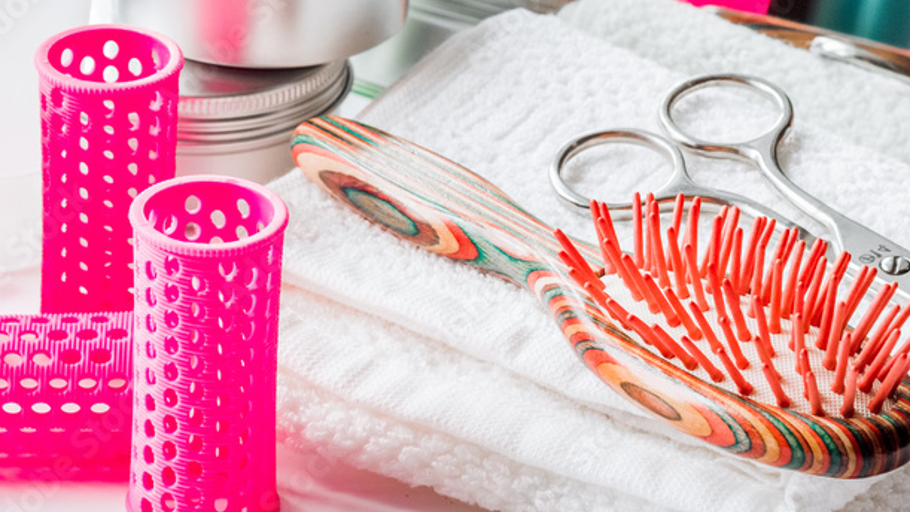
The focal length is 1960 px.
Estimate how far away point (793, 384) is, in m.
0.37
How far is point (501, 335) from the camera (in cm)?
39.8
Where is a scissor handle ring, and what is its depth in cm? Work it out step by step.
Position in the image: (614, 139)
Opposite edges: (548, 170), (681, 154)
Span in the image = √((681 − 548)² + (170 − 154)²) = 134 px
Actual span ≈ 3.0 cm
Depth = focal length × actual span / span in the image = 1960 × 3.0 / 134 = 43.9 cm
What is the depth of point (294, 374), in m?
0.40
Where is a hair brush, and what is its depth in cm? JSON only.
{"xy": [673, 305], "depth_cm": 38.4}
